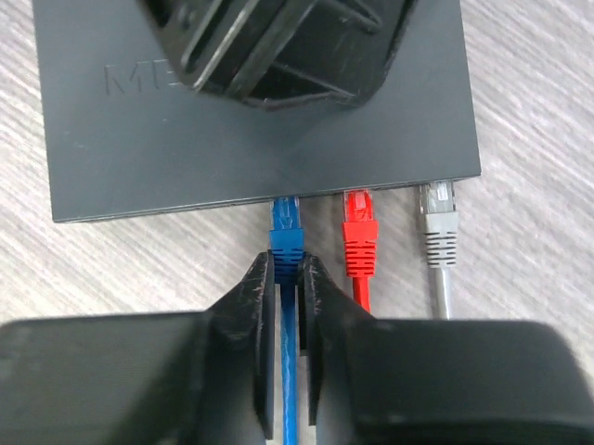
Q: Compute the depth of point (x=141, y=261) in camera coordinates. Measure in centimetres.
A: about 15.6 cm
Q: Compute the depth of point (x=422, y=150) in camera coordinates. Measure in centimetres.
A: about 13.3 cm
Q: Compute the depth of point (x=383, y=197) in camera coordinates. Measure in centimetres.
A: about 15.7 cm
